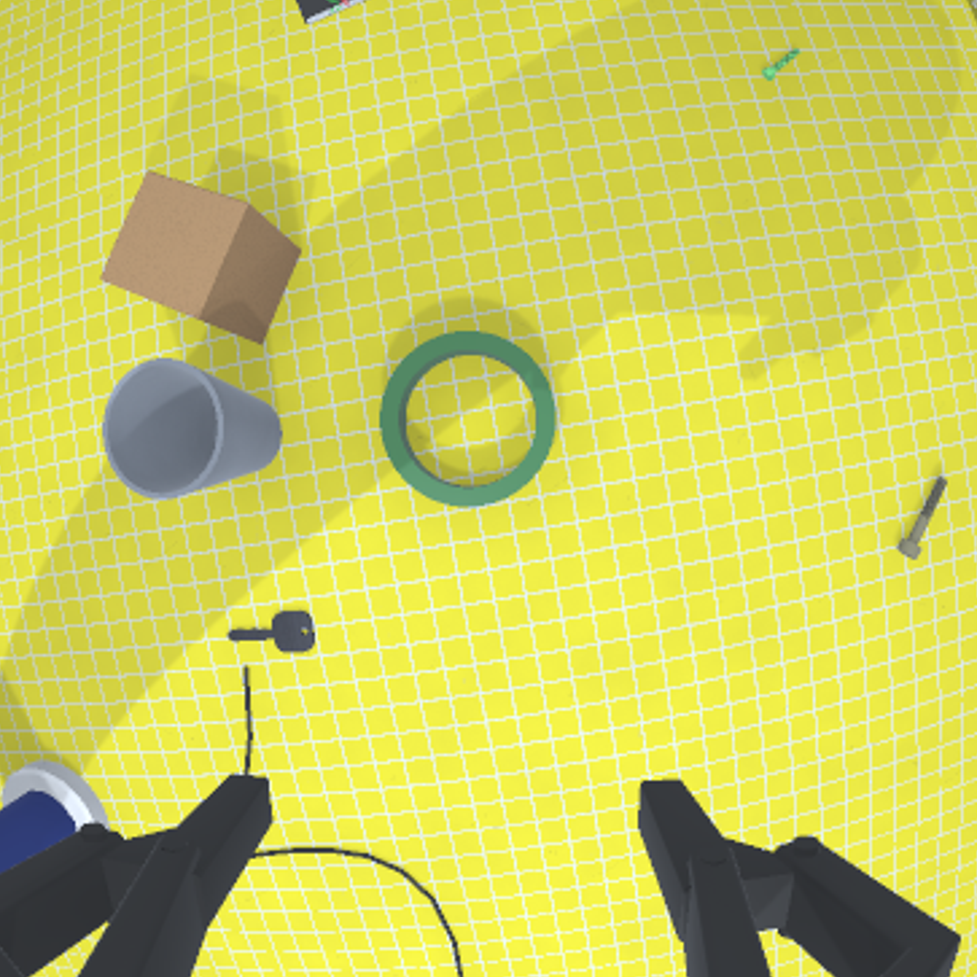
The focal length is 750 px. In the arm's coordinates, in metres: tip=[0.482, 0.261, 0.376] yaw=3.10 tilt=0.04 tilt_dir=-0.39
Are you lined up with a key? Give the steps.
Key: at (283, 631)
Where the gripper would land: (504, 571)
Offset right in the picture ≈ -0.134 m
Offset up in the picture ≈ -0.039 m
Picture right, in the arm's axes = (cos(yaw), sin(yaw)) = (cos(3.10), sin(3.10)) = (-0.999, 0.042)
Picture up, in the arm's axes = (-sin(yaw), cos(yaw)) = (-0.042, -0.999)
Move = offset right * picture right + offset up * picture up = -0.134 * (-0.999, 0.042) + (-0.039) * (-0.042, -0.999) = (0.136, 0.033) m
Target = tip + move = (0.482, 0.261) + (0.136, 0.033) = (0.618, 0.294) m
Length of the move = sqrt(0.136^2 + 0.033^2) = 0.140 m
Lined up (within 0.02 m)? 0.140 >= 0.02, so no
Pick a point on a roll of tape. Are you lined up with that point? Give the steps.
Roll of tape: at (402, 391)
Where the gripper would land: (504, 571)
Offset right in the picture ≈ -0.054 m
Offset up in the picture ≈ 0.104 m
Picture right, in the arm's axes = (cos(yaw), sin(yaw)) = (cos(3.10), sin(3.10)) = (-0.999, 0.042)
Picture up, in the arm's axes = (-sin(yaw), cos(yaw)) = (-0.042, -0.999)
Move = offset right * picture right + offset up * picture up = -0.054 * (-0.999, 0.042) + 0.104 * (-0.042, -0.999) = (0.050, -0.106) m
Target = tip + move = (0.482, 0.261) + (0.050, -0.106) = (0.532, 0.155) m
Length of the move = sqrt(0.050^2 + (-0.106)^2) = 0.117 m
Lined up (within 0.02 m)? 0.117 >= 0.02, so no
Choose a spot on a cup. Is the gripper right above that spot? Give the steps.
Cup: at (181, 429)
Where the gripper would land: (504, 571)
Offset right in the picture ≈ -0.180 m
Offset up in the picture ≈ 0.084 m
Picture right, in the arm's axes = (cos(yaw), sin(yaw)) = (cos(3.10), sin(3.10)) = (-0.999, 0.042)
Picture up, in the arm's axes = (-sin(yaw), cos(yaw)) = (-0.042, -0.999)
Move = offset right * picture right + offset up * picture up = -0.180 * (-0.999, 0.042) + 0.084 * (-0.042, -0.999) = (0.176, -0.091) m
Target = tip + move = (0.482, 0.261) + (0.176, -0.091) = (0.658, 0.170) m
Length of the move = sqrt(0.176^2 + (-0.091)^2) = 0.198 m
Lined up (within 0.02 m)? 0.198 >= 0.02, so no
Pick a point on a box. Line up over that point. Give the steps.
Box: at (203, 257)
Where the gripper would land: (504, 571)
Offset right in the picture ≈ -0.145 m
Offset up in the picture ≈ 0.167 m
Picture right, in the arm's axes = (cos(yaw), sin(yaw)) = (cos(3.10), sin(3.10)) = (-0.999, 0.042)
Picture up, in the arm's axes = (-sin(yaw), cos(yaw)) = (-0.042, -0.999)
Move = offset right * picture right + offset up * picture up = -0.145 * (-0.999, 0.042) + 0.167 * (-0.042, -0.999) = (0.138, -0.173) m
Target = tip + move = (0.482, 0.261) + (0.138, -0.173) = (0.620, 0.088) m
Length of the move = sqrt(0.138^2 + (-0.173)^2) = 0.221 m
Lined up to begin with (within 0.02 m)? 0.221 >= 0.02, so no
